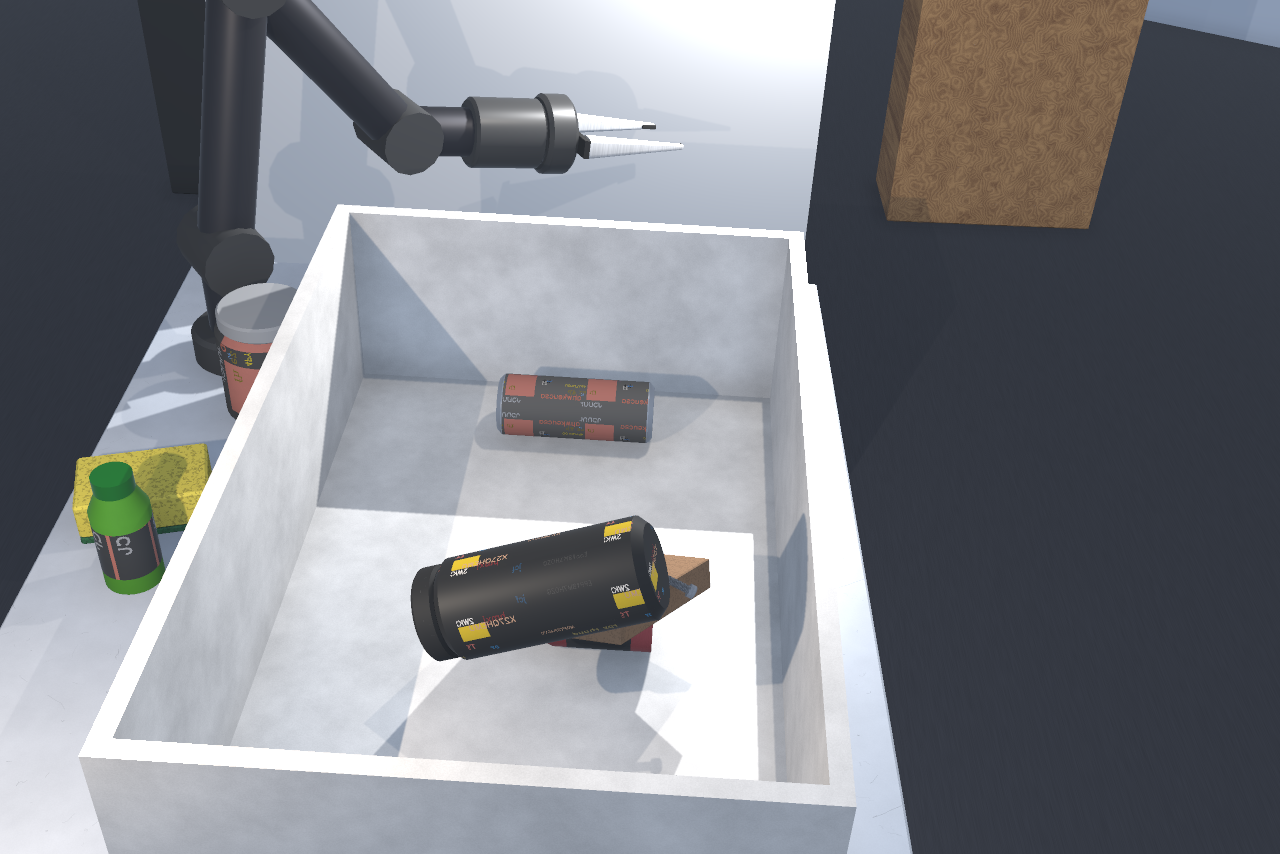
I'm trying to figure out if the jar at [541, 590] or the can at [575, 408] is closer to the camera. Which?

Going with the jar.

I'm trying to figure out if point [203, 834] or the bottle at [124, 530] is closer to the camera. Which?

Going with point [203, 834].

I'm trying to figure out if the bolt at [683, 587] or point [1275, 13] is closer to the camera. Which?

Going with the bolt at [683, 587].

I'm trying to figure out if point [590, 156] or point [504, 689] is closer to the camera. Which?

Going with point [504, 689].

